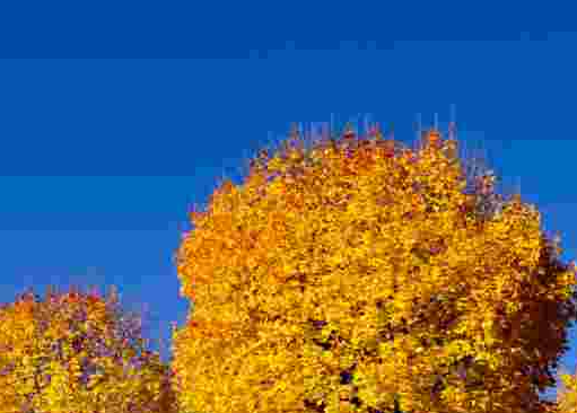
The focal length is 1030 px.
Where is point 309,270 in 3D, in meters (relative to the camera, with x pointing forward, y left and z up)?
(32.98, -0.67, -2.03)

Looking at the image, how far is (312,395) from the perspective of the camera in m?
31.3

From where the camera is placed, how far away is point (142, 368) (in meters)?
43.1

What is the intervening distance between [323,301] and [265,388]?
3.27 metres

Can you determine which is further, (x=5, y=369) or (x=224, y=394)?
(x=5, y=369)

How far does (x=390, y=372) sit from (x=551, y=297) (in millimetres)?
7622

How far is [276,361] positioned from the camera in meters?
31.3

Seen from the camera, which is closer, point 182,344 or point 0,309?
point 182,344

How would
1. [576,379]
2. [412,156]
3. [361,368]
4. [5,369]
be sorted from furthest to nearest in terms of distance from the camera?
[576,379], [5,369], [412,156], [361,368]

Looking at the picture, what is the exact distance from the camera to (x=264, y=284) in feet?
109

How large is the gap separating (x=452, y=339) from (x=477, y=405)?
2.34 metres

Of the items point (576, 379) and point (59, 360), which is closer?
point (59, 360)

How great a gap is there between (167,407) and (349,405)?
47.8 ft

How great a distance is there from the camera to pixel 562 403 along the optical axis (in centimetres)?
5629

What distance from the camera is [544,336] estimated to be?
35805 mm

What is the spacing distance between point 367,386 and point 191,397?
6934 mm

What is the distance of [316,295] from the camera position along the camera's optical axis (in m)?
32.2

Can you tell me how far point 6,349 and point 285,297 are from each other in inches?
645

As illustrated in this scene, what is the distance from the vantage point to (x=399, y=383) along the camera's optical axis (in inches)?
1185

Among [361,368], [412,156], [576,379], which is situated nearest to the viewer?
[361,368]

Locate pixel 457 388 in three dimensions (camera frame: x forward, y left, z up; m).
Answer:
(30.90, -4.98, -5.40)

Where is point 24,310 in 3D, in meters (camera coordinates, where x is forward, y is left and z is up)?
(44.39, 11.59, -4.56)

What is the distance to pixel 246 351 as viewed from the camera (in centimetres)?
3245
